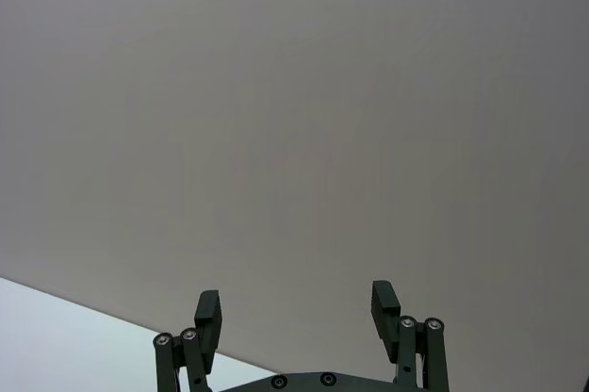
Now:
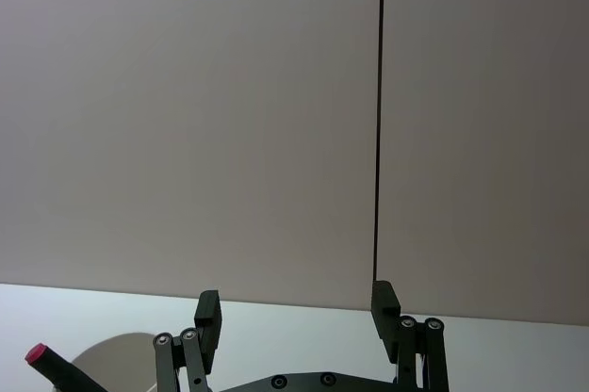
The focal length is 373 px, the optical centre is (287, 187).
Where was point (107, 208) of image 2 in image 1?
[192, 239]
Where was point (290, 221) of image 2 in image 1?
[465, 319]
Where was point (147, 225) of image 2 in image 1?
[240, 273]
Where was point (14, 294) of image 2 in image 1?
[61, 321]
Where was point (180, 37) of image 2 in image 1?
[353, 13]
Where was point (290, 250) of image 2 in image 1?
[453, 361]
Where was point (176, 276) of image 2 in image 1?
[264, 350]
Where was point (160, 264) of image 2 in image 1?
[246, 328]
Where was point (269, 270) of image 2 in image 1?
hidden
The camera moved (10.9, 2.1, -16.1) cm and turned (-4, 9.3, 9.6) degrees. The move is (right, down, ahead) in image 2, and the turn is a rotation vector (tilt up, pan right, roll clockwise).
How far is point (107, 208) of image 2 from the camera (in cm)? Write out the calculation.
Same point in image 1: (192, 239)
Lens distortion: small
With the camera's turn undone = (192, 239) rotated by (4, -9.3, -9.6) degrees = (134, 236)
Parallax in y = 236 - 208 = 28 px
Pixels from centre = 236 - 187 = 49 px
Depth = (focal length · move down - pixels from centre · move ahead) / parallax = (373 · 2.1 - 49 · (-16.1)) / 28 = (783.3 - (-788.9)) / 28 = 1572.2 / 28 = 56.1 cm
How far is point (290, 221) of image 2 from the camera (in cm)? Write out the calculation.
Same point in image 1: (465, 319)
Lens distortion: small
With the camera's turn undone = (465, 319) rotated by (4, -9.3, -9.6) degrees = (409, 259)
Parallax in x = 409 - 290 = 119 px
Pixels from centre = 409 - 287 = 122 px
Depth = (focal length · move right - pixels from centre · move ahead) / parallax = (373 · 10.9 - 122 · (-16.1)) / 119 = (4065.7 - (-1964.2)) / 119 = 6029.9 / 119 = 50.7 cm
